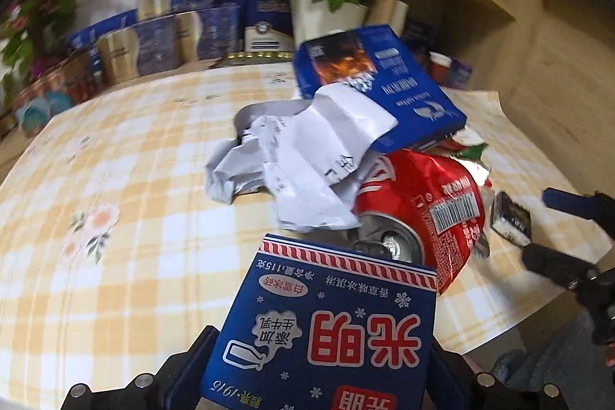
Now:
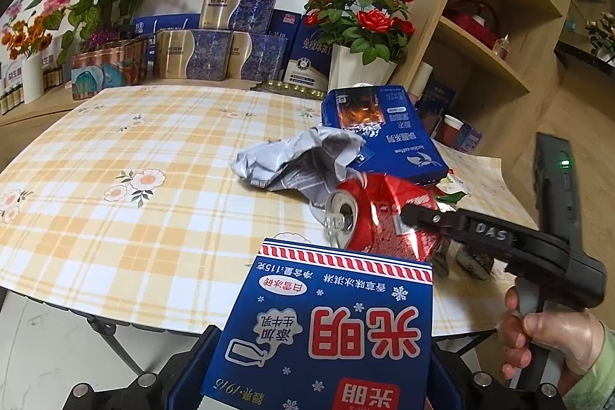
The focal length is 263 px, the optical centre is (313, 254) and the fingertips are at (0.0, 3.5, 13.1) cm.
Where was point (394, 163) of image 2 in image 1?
[401, 120]
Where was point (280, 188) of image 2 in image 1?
[265, 184]
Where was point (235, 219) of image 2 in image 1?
[213, 247]
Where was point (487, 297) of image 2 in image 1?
[531, 267]
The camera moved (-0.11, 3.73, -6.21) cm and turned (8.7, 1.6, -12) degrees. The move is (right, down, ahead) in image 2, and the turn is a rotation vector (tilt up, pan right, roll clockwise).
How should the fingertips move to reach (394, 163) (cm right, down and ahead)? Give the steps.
Same point in image 1: (401, 120)
Lens distortion: too large to triangulate
Depth by eye ≈ 28.7 cm
Right of the camera ≈ 9.5 cm
Down from the camera ≈ -10.7 cm
Offset = (right, down, depth) − fingertips = (9.5, -10.7, 28.7) − (0.0, 3.5, 13.1) = (9.5, -14.2, 15.6) cm
Is that point where the fingertips would close? no
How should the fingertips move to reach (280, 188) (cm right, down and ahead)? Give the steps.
Same point in image 1: (265, 184)
Lens distortion: small
With the camera's turn undone = (265, 184) rotated by (-8.7, -1.6, 12) degrees = (270, 216)
Disparity in y = 216 − 188 = 28 px
Pixels from centre = 216 − 254 = -38 px
Depth = (focal length × move down − pixels from centre × move ahead) / disparity = (263 × 3.73 − (-38) × (-6.21)) / 28 = (980.99 − 235.98) / 28 = 745.01 / 28 = 26.6 cm
Right of the camera = (x − centre x) × depth / focal length = (280 − 313) × 26.6 / 263 = -3.3 cm
Down from the camera = (y − centre y) × depth / focal length = (188 − 254) × 26.6 / 263 = -6.7 cm
Offset = (right, down, depth) − fingertips = (-3.3, -6.7, 26.6) − (0.0, 3.5, 13.1) = (-3.3, -10.2, 13.5) cm
Is that point where the fingertips would close? no
